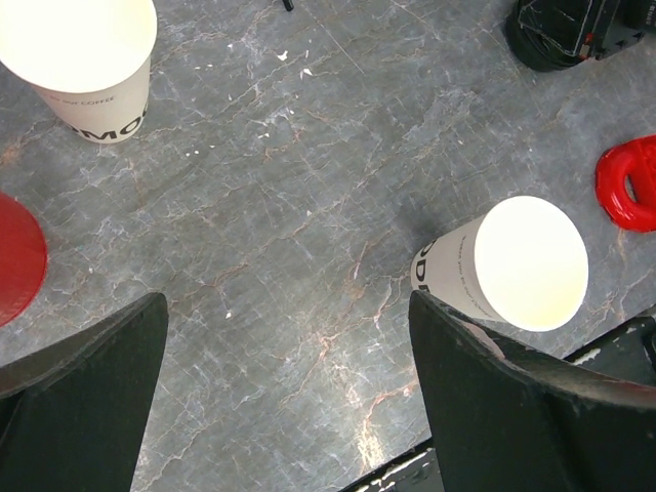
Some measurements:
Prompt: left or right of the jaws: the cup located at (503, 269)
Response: It's right for the cup located at (503, 269).

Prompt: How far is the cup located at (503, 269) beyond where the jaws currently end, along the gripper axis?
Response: About 8.8 centimetres.

